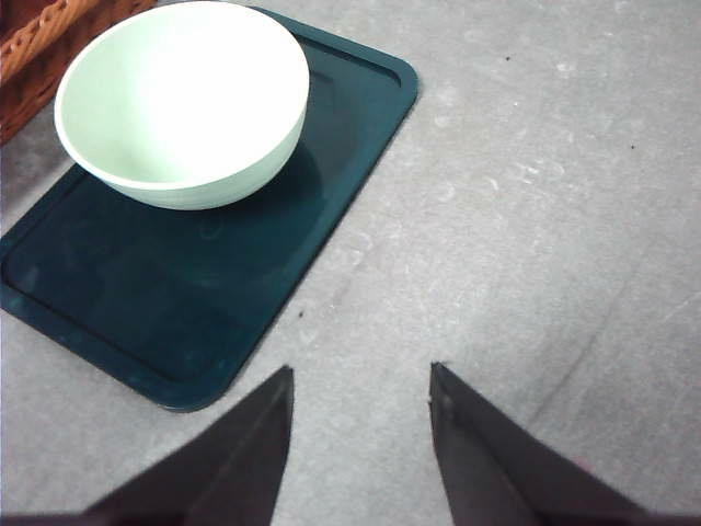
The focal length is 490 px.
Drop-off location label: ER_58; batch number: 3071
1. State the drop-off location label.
ER_58
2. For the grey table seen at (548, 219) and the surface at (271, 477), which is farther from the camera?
grey table seen at (548, 219)
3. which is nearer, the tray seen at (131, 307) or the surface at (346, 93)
tray seen at (131, 307)
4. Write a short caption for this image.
Pale bowl on a dark tray
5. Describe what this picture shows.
A pale green bowl sits on a dark rectangular tray on a grey surface, with part of a brown woven basket at the top left and two black gripper fingers at the bottom.
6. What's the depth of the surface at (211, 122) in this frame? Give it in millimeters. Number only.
318
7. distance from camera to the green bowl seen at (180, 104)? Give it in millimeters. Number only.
314
